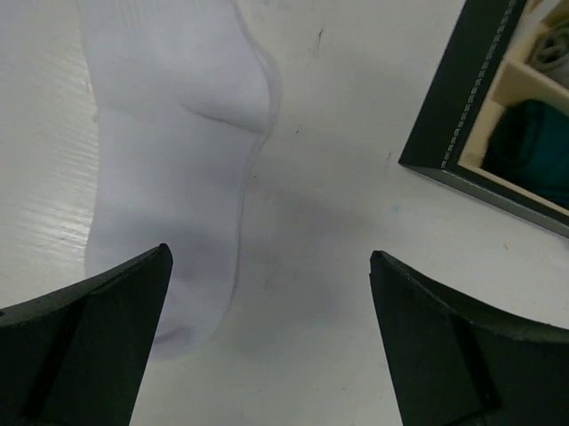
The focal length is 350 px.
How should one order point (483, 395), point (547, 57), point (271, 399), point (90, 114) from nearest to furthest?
1. point (483, 395)
2. point (90, 114)
3. point (547, 57)
4. point (271, 399)

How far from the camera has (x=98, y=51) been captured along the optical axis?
0.171 meters

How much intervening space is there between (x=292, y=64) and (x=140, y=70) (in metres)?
0.081

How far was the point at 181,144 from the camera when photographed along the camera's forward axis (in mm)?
188

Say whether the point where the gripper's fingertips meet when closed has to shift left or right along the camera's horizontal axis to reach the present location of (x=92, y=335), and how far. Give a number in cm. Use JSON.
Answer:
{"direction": "left", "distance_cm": 4.4}

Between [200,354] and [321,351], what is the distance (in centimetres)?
8.3

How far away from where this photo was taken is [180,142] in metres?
0.188

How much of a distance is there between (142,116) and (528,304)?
317mm

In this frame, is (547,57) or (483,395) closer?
(483,395)

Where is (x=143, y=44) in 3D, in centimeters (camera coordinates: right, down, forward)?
(-7.0, -8.6, 17.3)

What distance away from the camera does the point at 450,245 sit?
249 millimetres

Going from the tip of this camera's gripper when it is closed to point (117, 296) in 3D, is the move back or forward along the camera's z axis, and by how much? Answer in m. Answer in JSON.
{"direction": "back", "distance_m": 0.047}

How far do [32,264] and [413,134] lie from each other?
0.765 ft

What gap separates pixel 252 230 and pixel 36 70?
137mm

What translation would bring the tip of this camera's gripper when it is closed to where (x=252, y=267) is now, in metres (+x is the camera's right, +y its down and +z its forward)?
(-0.013, 0.015, 0.068)

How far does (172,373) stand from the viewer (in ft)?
0.729

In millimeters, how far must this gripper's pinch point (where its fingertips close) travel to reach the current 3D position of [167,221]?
76

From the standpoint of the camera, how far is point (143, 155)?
186mm

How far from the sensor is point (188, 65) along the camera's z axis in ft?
0.587

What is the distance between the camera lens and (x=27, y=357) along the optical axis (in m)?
0.068

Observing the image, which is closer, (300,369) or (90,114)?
(90,114)

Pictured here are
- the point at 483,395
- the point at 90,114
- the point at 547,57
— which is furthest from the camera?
the point at 547,57

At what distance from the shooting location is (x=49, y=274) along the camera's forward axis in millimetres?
192

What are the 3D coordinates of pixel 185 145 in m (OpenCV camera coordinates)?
(-0.053, -0.038, 0.189)

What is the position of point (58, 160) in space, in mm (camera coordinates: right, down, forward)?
(-118, -29, 180)

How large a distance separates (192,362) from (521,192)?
0.225 meters
